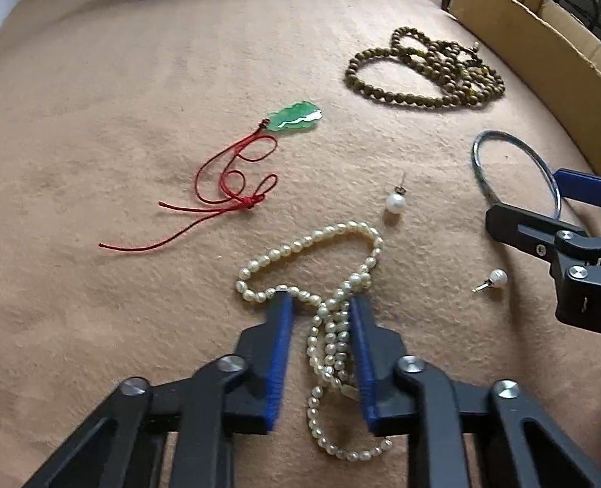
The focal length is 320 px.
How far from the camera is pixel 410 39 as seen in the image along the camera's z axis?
0.693 ft

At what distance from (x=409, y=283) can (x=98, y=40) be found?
0.298 metres

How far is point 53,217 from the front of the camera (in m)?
0.127

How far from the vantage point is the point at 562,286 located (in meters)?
0.082

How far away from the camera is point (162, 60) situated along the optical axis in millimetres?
179

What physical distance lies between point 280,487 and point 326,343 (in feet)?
0.197

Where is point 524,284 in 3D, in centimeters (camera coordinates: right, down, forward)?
(10.9, 2.2, 12.9)

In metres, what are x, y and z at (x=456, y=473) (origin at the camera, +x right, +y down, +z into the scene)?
(0.028, 0.044, 0.044)

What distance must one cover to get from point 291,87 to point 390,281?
12.3cm

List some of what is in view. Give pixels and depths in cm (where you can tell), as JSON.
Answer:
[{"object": "green jade pendant", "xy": [296, 118], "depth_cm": 15.7}, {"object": "pearl necklace", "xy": [318, 268]}]

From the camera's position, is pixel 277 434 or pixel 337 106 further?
pixel 337 106

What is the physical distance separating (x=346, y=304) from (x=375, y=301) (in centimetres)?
1.2

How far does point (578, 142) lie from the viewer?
0.570ft

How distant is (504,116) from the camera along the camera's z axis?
179 mm

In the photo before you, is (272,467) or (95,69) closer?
(272,467)

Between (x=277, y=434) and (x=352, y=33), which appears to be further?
(x=352, y=33)

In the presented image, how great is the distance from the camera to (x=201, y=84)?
0.554ft

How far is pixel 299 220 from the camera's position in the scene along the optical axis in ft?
0.446
